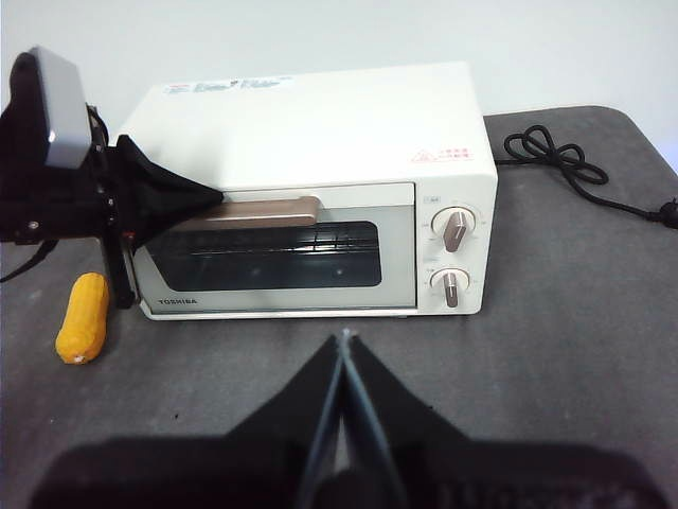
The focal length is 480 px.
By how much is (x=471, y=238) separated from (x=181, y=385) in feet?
1.06

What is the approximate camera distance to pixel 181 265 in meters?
0.47

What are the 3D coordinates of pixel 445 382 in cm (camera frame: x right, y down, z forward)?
(9.6, 12.7, 46.9)

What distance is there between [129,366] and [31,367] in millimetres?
113

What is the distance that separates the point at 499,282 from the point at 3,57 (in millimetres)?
814

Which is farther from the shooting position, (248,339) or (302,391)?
(248,339)

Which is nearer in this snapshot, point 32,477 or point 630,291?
point 32,477

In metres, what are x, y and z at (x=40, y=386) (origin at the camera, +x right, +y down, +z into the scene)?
(-0.324, 0.141, 0.506)

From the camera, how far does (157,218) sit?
0.35 meters

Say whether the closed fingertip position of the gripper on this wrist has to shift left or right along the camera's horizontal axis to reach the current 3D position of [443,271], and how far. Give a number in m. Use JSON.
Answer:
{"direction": "right", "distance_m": 0.090}

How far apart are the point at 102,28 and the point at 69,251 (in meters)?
0.34

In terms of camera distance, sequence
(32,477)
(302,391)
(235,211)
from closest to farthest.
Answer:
(302,391)
(235,211)
(32,477)

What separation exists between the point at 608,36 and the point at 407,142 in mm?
510

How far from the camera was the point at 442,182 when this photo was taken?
14.82 inches

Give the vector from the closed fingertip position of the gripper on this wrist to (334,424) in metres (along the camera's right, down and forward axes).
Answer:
(-0.003, 0.013, -0.026)

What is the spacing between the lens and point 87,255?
2.130 ft

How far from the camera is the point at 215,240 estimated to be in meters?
0.44

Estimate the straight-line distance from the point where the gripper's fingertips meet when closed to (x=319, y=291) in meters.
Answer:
0.35

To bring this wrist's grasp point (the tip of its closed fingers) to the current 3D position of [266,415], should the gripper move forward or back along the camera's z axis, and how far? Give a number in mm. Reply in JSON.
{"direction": "back", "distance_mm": 47}

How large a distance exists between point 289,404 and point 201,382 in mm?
438

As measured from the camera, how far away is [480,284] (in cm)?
45.7

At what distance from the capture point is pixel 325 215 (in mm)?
409

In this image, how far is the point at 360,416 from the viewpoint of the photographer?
98 mm

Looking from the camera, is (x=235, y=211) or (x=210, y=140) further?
(x=210, y=140)

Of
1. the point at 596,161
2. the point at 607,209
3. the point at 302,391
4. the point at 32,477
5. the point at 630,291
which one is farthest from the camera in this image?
the point at 596,161

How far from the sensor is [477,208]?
390mm

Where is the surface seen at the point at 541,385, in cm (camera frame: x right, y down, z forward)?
(18.5, 12.6, 45.8)
